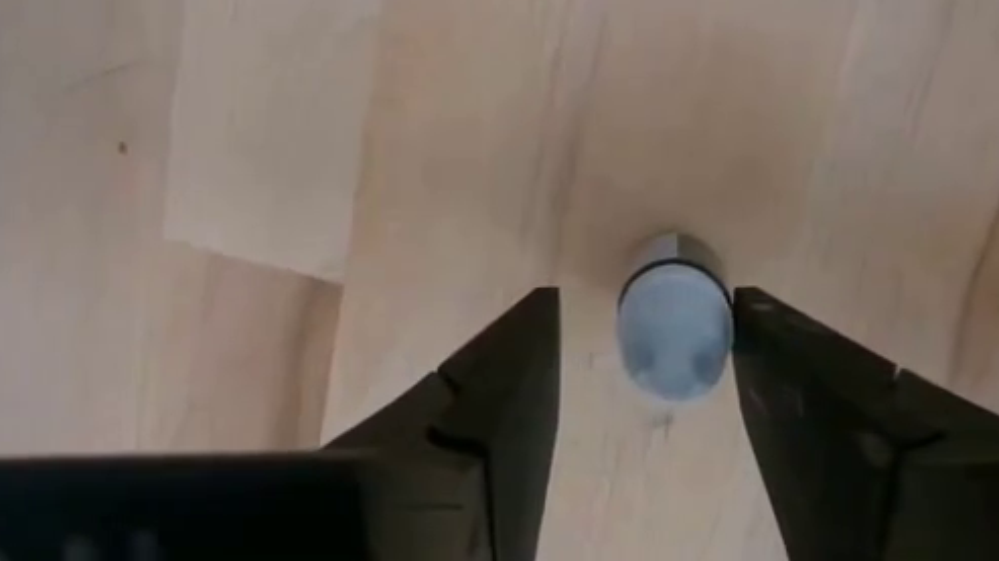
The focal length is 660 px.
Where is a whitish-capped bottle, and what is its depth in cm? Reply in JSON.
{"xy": [671, 331], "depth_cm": 9.5}
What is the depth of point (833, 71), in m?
0.121
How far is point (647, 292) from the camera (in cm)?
9.8
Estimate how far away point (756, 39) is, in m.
0.122
